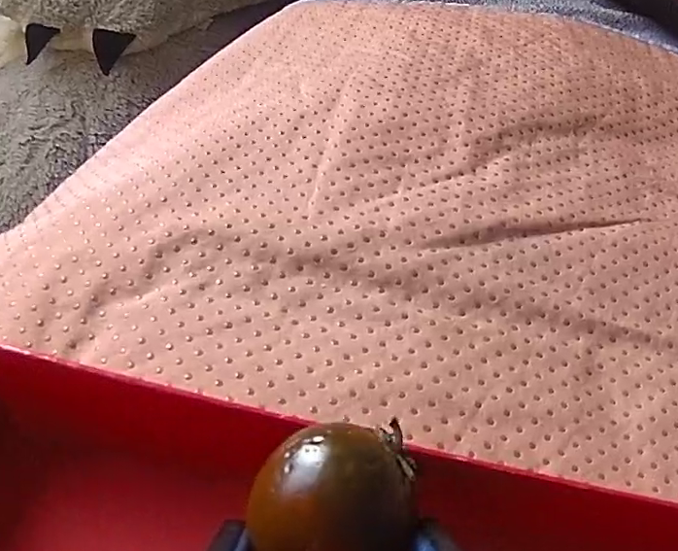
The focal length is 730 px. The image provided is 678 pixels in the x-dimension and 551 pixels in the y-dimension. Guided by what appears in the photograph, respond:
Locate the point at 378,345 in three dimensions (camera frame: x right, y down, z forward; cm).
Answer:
(1.3, 2.3, 23.8)

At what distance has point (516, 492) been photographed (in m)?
0.175

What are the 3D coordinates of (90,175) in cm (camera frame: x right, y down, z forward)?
(-11.1, -4.7, 31.1)

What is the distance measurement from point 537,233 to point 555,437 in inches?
3.75

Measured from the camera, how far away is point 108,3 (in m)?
0.630

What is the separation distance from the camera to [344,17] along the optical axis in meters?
0.435

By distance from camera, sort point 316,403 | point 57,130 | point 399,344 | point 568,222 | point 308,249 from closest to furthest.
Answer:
1. point 316,403
2. point 399,344
3. point 308,249
4. point 568,222
5. point 57,130

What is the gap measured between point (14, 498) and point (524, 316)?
18.2 centimetres

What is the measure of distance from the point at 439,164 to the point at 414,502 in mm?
193

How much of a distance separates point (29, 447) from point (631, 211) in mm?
264

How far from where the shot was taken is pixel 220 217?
26.9cm

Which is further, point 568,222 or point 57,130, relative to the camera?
point 57,130

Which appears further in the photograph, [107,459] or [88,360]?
[88,360]

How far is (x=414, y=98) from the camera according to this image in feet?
1.107

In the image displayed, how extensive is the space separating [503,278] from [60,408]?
0.163 m

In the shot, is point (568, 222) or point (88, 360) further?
point (568, 222)

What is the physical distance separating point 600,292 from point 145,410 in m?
0.180

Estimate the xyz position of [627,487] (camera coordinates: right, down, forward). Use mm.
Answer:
(94, 66, 213)

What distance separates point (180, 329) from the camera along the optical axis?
0.767 feet

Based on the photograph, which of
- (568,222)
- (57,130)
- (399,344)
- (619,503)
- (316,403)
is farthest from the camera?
(57,130)

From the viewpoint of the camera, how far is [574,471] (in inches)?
8.48

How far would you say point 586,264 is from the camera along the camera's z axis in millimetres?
278

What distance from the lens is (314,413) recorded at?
0.215 m
